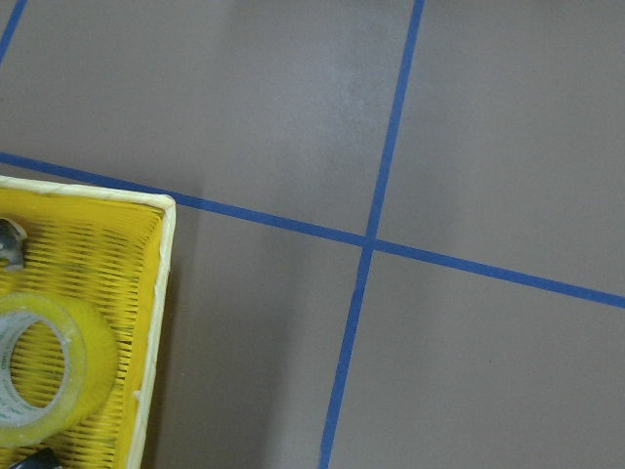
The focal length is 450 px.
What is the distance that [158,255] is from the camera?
345mm

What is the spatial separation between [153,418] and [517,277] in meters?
0.349

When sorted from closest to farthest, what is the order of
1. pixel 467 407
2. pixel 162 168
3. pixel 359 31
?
pixel 467 407 < pixel 162 168 < pixel 359 31

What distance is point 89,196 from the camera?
1.144ft

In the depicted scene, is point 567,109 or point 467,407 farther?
point 567,109

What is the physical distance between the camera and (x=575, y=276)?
1.379ft

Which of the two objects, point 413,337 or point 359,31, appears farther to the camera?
point 359,31

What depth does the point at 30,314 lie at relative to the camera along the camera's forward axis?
0.345m

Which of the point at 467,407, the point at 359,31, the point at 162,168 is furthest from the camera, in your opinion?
the point at 359,31

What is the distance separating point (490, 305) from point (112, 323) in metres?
0.338

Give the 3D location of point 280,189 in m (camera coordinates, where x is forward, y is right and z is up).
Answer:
(0.429, -0.030, 0.042)

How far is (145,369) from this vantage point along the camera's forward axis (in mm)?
327

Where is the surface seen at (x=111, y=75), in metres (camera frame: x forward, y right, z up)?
(0.447, -0.200, 0.156)

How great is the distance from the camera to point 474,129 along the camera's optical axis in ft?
1.462

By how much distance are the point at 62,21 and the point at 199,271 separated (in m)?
0.297

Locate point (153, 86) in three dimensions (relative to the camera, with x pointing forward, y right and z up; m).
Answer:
(0.446, -0.157, 0.145)

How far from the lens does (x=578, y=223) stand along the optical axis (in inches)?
16.94

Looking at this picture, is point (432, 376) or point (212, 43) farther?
point (212, 43)

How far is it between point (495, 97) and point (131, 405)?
1.422 ft

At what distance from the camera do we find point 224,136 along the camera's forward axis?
0.438 m

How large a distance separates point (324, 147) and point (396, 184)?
79 millimetres

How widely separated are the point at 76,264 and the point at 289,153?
21.8 cm

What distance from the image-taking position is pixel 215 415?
38.9 centimetres
